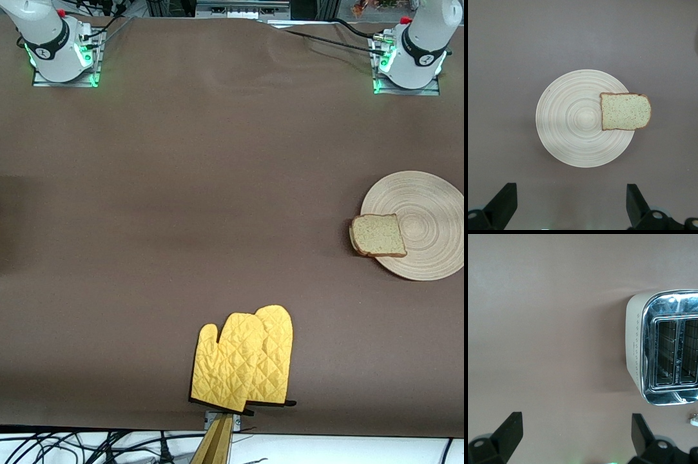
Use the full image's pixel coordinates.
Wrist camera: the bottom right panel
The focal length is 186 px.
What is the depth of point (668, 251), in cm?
48.8
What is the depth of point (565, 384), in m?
0.587
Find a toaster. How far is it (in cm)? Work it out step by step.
Position in the image: (676, 354)
Edges: (671, 290), (671, 404)
Size in the image = 404 - 290 = 114 px
Physical size ≈ 24.7 cm
Distance from the camera = focal length × physical size / size in the image = 186 × 24.7 / 114 = 40.3 cm
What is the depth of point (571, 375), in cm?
57.9
